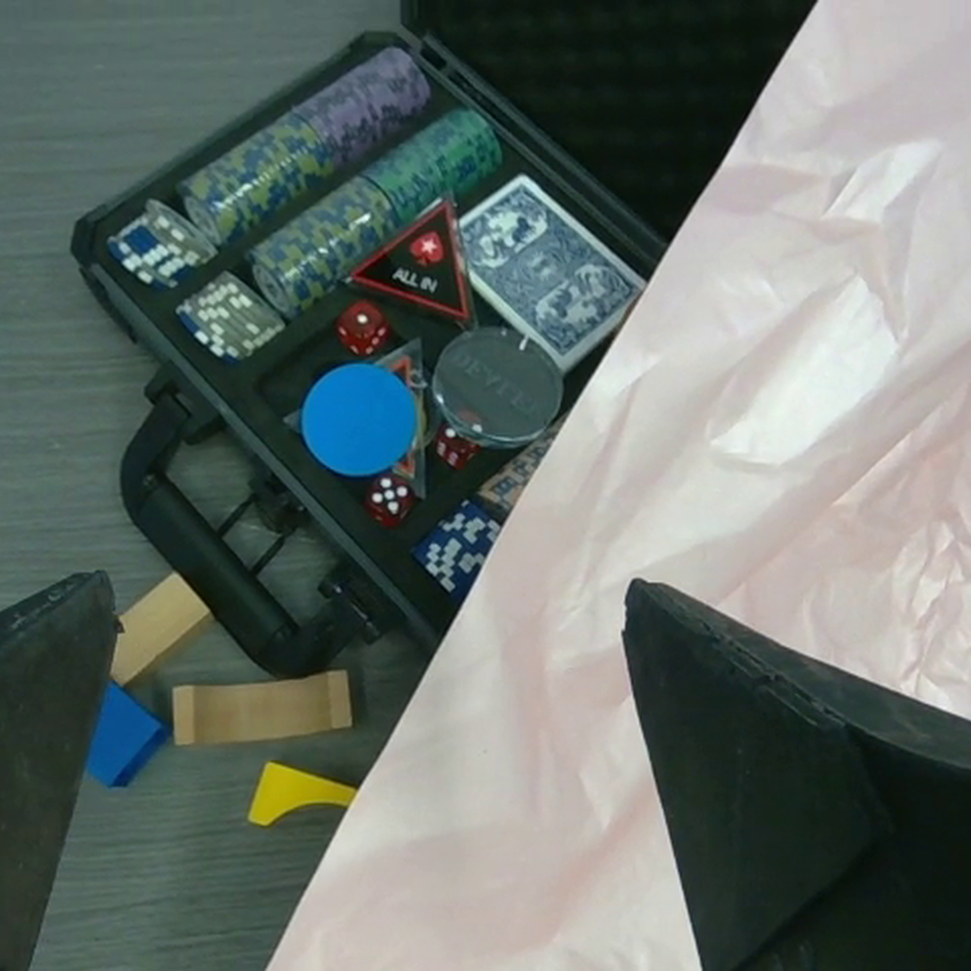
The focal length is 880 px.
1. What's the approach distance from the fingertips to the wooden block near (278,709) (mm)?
around 91 mm
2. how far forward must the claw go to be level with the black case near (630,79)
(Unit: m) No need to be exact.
around 0.36 m
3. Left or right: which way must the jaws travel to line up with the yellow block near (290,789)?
left
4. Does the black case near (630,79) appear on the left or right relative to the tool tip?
right
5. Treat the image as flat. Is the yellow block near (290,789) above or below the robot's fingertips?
below
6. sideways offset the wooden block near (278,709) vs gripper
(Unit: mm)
left by 42 mm
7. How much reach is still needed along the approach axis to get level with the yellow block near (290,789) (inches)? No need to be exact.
around 2 in
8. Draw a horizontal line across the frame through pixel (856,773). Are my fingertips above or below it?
above
